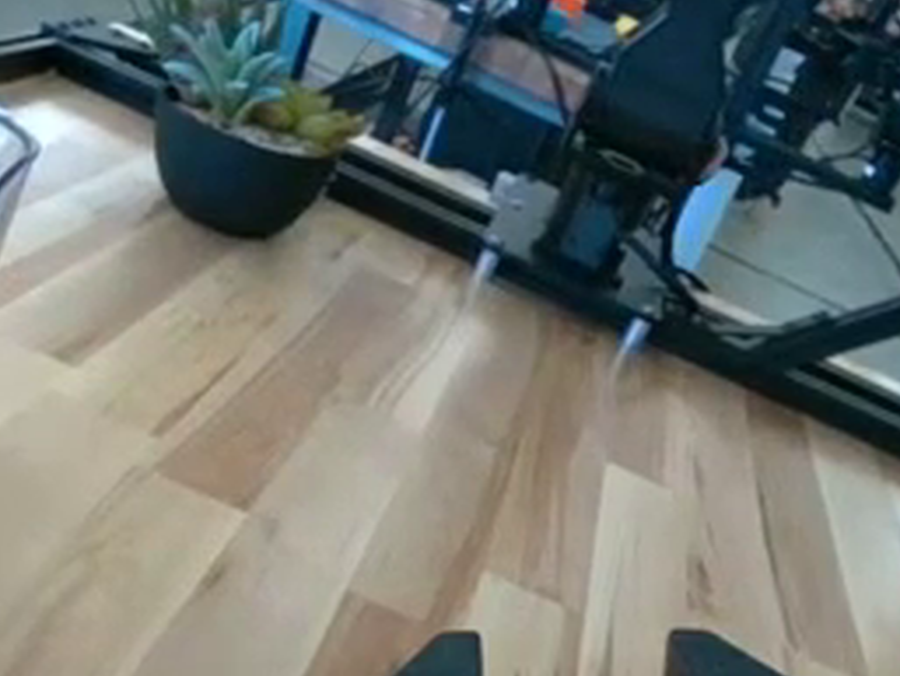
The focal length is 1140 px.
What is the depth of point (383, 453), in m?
0.491
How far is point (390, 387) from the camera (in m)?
0.551
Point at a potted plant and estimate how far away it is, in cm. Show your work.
Location: (253, 134)
Edges: (145, 21), (306, 205)
Size in the image = sqrt((306 - 145)^2 + (205 - 21)^2) = 244 px
Physical size: about 13.1 cm
Distance = focal length * physical size / size in the image = 1140 * 13.1 / 244 = 61.2 cm
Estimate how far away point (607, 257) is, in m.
0.739
